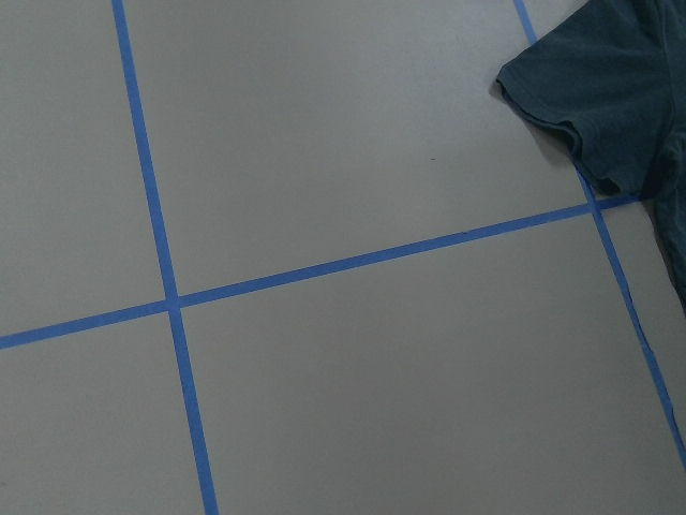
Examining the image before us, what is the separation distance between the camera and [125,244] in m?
0.43

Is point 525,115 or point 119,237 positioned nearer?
point 119,237

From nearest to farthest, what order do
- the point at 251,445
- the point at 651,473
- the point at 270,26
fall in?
the point at 251,445 → the point at 651,473 → the point at 270,26

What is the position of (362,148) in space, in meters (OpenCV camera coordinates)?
(0.018, -0.106, 0.471)

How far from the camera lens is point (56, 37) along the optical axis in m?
0.46

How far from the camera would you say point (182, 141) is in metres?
0.45

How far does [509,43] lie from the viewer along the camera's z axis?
0.52m

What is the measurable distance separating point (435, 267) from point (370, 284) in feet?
0.20

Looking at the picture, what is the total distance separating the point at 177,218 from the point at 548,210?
344 mm

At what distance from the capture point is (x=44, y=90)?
45.0 centimetres

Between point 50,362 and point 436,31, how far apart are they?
0.47 meters

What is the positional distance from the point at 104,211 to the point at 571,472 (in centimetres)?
46.1

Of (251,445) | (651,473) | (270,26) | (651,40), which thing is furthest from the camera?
(651,40)

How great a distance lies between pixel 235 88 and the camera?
18.51 inches

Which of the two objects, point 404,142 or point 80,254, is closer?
point 80,254

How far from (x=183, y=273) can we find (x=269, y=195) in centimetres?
10.1

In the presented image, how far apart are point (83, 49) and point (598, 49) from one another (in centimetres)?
51.2

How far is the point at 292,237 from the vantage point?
44.5 cm

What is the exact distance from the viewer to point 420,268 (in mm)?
452

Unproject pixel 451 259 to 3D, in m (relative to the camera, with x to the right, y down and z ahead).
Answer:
(0.099, -0.001, 0.457)

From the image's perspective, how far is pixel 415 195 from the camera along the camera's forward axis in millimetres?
466

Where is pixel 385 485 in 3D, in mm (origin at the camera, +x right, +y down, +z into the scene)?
(34, 184, 408)

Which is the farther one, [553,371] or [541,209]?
[541,209]
